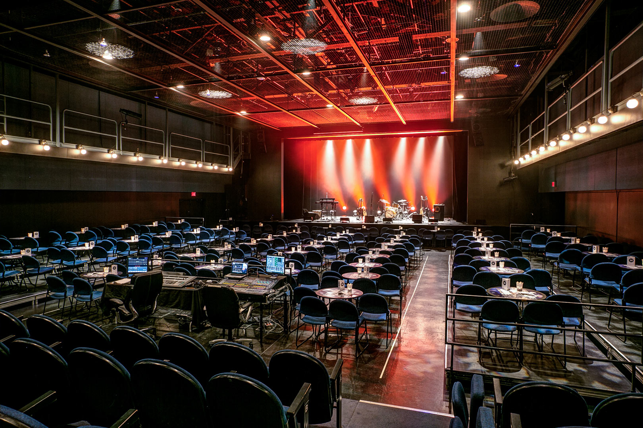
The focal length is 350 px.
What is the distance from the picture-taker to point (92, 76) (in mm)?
10836

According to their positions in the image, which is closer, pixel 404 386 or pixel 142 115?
pixel 404 386

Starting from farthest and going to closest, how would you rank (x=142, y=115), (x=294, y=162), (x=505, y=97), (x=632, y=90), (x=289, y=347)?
(x=294, y=162) → (x=142, y=115) → (x=505, y=97) → (x=632, y=90) → (x=289, y=347)

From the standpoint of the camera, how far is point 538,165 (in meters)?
15.7

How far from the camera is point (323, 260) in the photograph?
1144 cm

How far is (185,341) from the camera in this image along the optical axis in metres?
3.08

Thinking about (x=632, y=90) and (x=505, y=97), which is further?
(x=505, y=97)

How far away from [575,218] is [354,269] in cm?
1141

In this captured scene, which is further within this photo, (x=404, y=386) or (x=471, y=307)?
(x=471, y=307)

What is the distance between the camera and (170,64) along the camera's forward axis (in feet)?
28.3

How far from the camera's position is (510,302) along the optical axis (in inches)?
195

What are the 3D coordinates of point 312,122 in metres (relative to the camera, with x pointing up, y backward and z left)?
(4.18, -16.16, 0.41)

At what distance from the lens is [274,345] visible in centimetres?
567

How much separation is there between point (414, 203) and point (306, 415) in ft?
61.6

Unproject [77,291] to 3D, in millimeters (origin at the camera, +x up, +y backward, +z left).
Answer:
(-1428, -6469, 4458)

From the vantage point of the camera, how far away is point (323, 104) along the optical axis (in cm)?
1253

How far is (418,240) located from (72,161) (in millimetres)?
12564

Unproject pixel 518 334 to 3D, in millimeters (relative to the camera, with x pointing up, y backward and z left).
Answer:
(-1730, -5074, -2836)

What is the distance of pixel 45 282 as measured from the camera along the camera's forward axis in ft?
31.0

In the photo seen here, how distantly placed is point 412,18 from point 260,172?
46.7 feet

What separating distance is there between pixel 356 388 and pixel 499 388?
211 cm

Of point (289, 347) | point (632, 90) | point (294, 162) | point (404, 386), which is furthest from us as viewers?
point (294, 162)

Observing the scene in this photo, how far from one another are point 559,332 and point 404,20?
5707 millimetres
